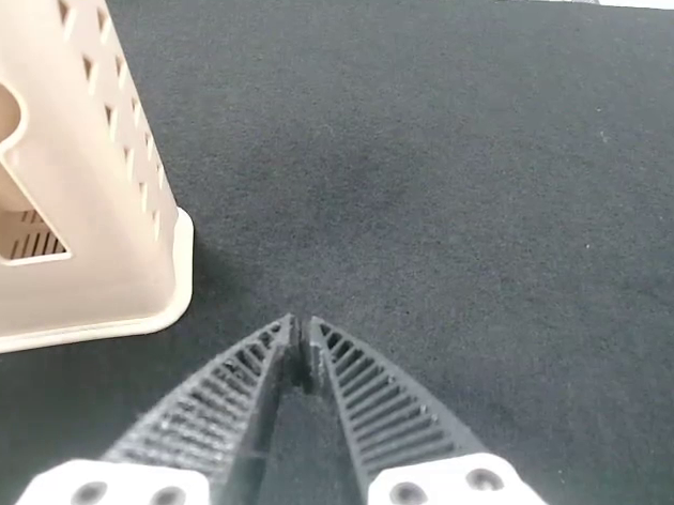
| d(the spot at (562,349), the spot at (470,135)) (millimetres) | 133 |
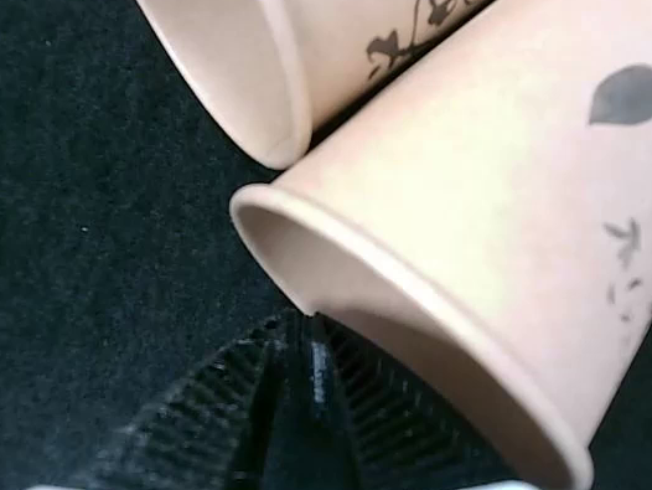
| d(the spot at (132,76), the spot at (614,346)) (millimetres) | 122 |
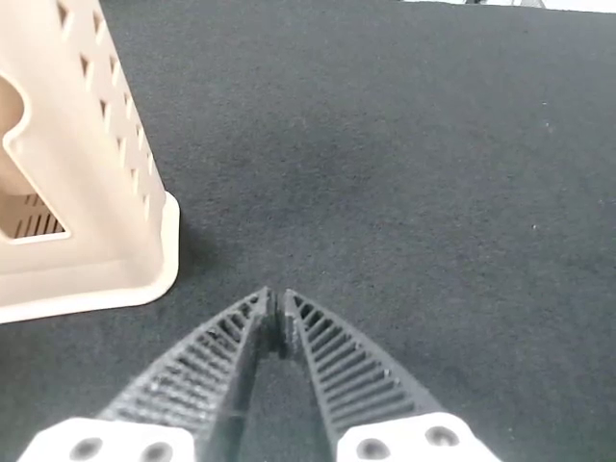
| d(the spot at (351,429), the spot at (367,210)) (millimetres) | 167 |
